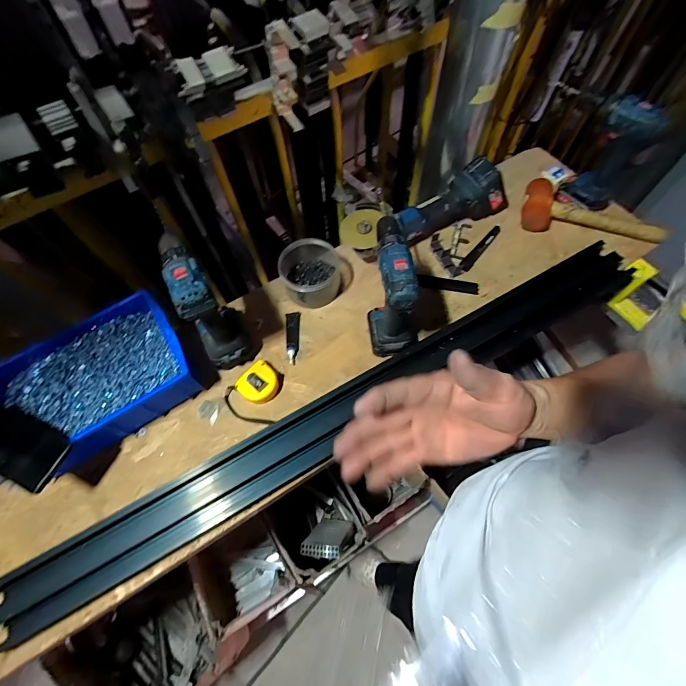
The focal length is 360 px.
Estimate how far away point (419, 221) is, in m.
0.688
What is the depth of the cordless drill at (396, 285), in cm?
59.8
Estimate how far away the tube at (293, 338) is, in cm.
68.1
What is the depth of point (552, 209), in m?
0.726
